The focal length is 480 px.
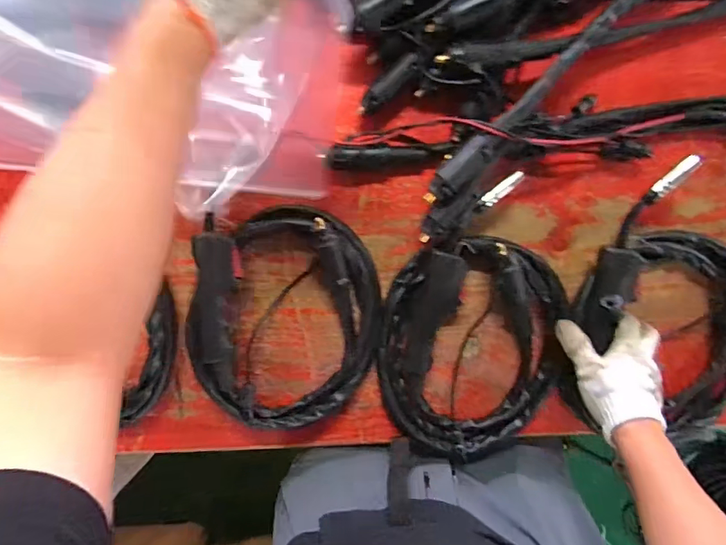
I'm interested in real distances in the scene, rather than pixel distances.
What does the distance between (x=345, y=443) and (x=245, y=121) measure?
43.3 cm

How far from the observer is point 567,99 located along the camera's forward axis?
58.9cm

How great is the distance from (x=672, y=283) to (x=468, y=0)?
435 mm

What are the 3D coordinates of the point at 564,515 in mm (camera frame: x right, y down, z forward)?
(257, 310, 613)

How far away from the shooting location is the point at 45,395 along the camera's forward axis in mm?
263

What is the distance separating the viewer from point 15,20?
0.508m

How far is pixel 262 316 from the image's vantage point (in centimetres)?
62.4

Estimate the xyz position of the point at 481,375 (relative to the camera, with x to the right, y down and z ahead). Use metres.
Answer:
(0.160, 0.139, 0.648)

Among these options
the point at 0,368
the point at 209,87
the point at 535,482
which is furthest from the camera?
the point at 535,482

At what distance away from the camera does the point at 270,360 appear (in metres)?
0.630

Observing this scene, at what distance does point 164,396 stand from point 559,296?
0.539m

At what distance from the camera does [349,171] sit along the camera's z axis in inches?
23.22

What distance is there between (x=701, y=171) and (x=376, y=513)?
57.6cm

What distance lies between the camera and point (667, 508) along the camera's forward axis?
0.450 meters

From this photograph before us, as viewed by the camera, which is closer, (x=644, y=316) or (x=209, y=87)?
(x=209, y=87)

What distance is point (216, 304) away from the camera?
22.88 inches

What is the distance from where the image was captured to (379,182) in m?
0.603

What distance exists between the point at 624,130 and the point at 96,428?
0.601 meters

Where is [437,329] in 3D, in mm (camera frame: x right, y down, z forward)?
(95, 72, 613)

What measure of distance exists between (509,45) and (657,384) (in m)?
0.418

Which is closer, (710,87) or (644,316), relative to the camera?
(710,87)

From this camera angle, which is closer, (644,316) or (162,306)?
(162,306)

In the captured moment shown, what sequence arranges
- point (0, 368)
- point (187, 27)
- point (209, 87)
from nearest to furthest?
point (0, 368) < point (187, 27) < point (209, 87)
